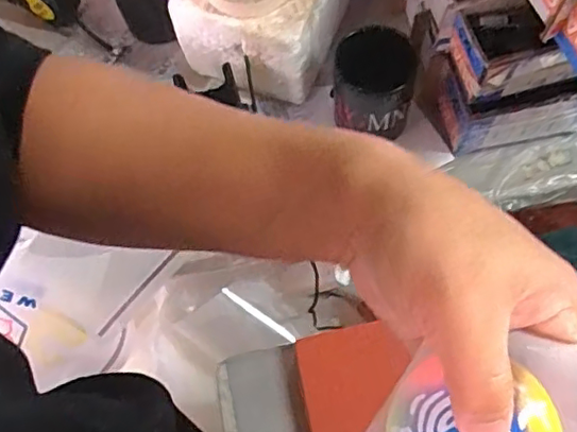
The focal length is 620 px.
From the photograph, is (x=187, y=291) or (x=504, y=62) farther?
(x=187, y=291)

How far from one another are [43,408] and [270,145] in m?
0.383

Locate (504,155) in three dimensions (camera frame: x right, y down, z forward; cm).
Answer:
(23.2, -6.5, 66.2)

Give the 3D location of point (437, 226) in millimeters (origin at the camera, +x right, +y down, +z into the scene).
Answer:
(53, 4, 217)

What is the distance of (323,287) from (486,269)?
1.677 ft

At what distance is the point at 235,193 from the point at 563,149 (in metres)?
0.501

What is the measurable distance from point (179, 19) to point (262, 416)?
0.405 m

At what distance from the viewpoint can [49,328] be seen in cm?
59.1

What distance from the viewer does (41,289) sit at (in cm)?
57.4

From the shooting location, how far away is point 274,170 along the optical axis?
0.262m

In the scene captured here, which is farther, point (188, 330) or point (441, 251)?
point (188, 330)

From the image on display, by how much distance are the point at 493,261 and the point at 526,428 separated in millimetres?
61

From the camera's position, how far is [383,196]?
0.234 m

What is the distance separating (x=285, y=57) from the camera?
624 mm

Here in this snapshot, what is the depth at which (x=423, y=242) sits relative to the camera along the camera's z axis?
216mm

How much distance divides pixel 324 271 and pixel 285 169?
0.459 m

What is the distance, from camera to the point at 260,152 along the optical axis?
26.6cm

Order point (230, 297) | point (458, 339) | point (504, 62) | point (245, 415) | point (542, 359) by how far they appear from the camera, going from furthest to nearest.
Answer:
point (230, 297) > point (504, 62) > point (245, 415) > point (542, 359) > point (458, 339)

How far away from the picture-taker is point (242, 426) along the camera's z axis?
45.9 cm

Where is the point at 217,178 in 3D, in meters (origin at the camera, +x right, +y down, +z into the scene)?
(-0.031, -0.016, 0.273)

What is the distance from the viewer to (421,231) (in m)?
0.218

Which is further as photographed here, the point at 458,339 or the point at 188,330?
the point at 188,330

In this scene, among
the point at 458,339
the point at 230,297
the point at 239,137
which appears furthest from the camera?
the point at 230,297
